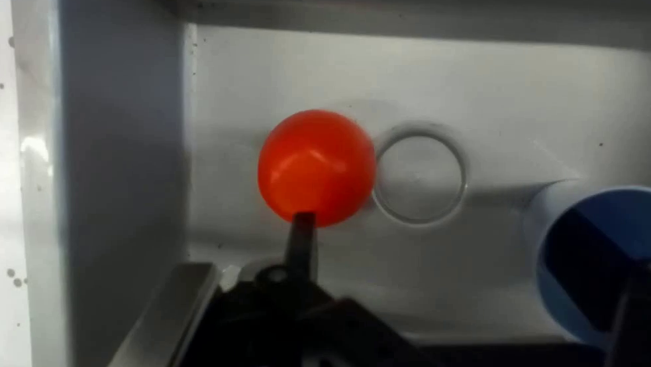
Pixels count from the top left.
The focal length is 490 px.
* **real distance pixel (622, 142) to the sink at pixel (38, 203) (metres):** 0.203
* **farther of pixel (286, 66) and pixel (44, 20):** pixel (286, 66)
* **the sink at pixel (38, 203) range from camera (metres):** 0.159
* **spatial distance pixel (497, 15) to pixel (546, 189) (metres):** 0.067
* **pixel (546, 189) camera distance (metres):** 0.178
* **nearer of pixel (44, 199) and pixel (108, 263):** pixel (44, 199)
